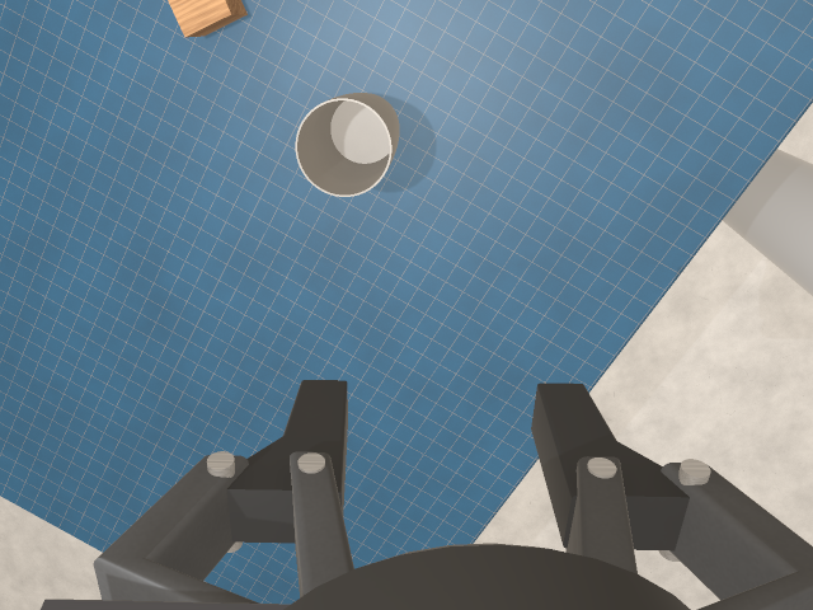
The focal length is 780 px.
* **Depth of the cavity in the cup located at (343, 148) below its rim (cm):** 8.4
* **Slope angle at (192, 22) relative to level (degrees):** 0
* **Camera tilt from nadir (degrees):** 21
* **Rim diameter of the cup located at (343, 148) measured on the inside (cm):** 5.3
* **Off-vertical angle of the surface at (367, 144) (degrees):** 90
